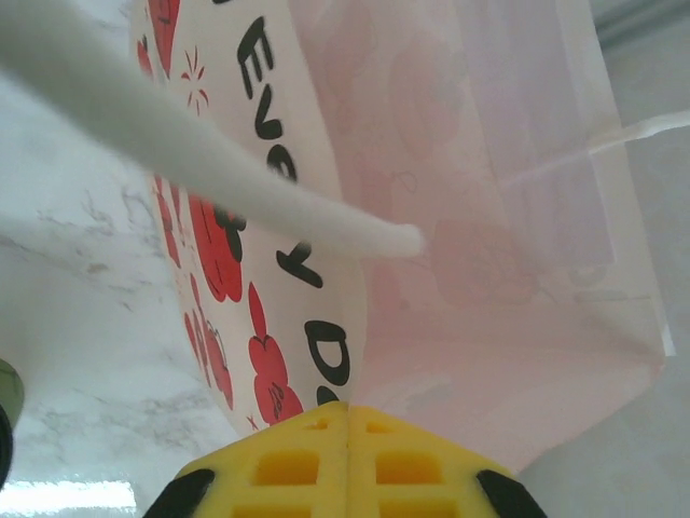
[INFO] Euclidean distance pixel (266,343) to pixel (152,482) (millimetres): 273
[INFO] Euclidean distance pixel (233,286) to pixel (97,352) (millimetres): 224
[INFO] Euclidean distance pixel (78,247) to pixel (47,349) (millimetres): 73
[INFO] pixel (78,247) depth estimate (millimetres): 302
[INFO] pixel (233,286) range from camera (millimetres): 145
[INFO] farther of pixel (152,482) and pixel (648,391): pixel (648,391)
[INFO] pixel (266,343) depth (from camera) (millimetres): 131
[INFO] distance camera to pixel (97,352) (millimetres): 308
